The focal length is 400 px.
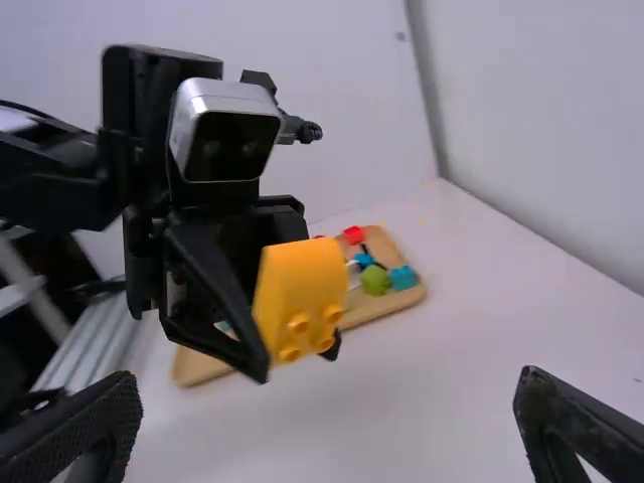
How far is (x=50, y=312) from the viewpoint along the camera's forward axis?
113.8 cm

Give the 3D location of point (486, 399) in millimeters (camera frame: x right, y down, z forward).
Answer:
(159, 150, 382)

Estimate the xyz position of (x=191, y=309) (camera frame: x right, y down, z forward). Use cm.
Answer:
(-6.6, 3.2, 19.9)

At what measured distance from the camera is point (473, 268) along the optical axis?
56.9 centimetres

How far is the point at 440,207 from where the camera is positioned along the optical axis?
76.1 cm

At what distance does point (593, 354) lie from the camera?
38.8cm

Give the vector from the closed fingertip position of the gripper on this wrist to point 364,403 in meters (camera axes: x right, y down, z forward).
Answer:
(0.044, 0.134, 0.328)

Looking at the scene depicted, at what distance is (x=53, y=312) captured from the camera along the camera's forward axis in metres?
1.143

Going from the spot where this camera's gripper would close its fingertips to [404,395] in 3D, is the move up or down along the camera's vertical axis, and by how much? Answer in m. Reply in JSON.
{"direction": "down", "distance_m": 0.123}

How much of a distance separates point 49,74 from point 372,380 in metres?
0.727

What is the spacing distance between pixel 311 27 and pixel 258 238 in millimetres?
637

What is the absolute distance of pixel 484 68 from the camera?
62.0 centimetres

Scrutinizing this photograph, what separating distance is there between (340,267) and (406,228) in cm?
60.0

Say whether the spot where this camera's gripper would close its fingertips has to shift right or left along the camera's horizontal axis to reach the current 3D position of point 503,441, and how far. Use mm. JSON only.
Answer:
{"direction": "right", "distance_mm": 157}

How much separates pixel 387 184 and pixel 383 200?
0.037 metres

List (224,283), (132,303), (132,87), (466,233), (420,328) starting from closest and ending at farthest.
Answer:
1. (224,283)
2. (132,303)
3. (132,87)
4. (420,328)
5. (466,233)

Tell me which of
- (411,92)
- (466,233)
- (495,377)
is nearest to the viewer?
(495,377)

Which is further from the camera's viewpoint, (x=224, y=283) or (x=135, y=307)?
(x=135, y=307)

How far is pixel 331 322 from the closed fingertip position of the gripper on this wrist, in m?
0.058

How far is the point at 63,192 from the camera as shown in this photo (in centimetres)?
24.3

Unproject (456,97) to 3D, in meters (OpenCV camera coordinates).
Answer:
(0.250, -0.280, 0.738)

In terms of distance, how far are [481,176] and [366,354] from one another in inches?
17.62

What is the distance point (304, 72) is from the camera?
2.451 feet

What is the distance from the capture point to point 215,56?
0.710m

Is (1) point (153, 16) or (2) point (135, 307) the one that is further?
(1) point (153, 16)

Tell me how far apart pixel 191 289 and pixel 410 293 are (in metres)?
0.408

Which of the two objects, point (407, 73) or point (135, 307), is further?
point (407, 73)
